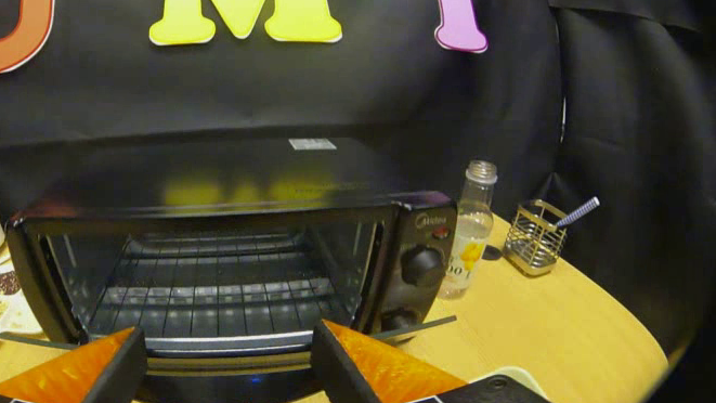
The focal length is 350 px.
Is it the case that point (264,285) lies farther from the camera than the boxy black electric oven at (236,246)? No
Taking depth into account, what's the distance between the boxy black electric oven at (236,246) and point (264,285), in millimetres? Roughly is fine. Digits only. 86
I'd like to know which is nearer the camera: point (464,218) or point (454,117). point (464,218)
distance from camera to point (158,245), in millimetres? Roughly is fine. Digits only. 362
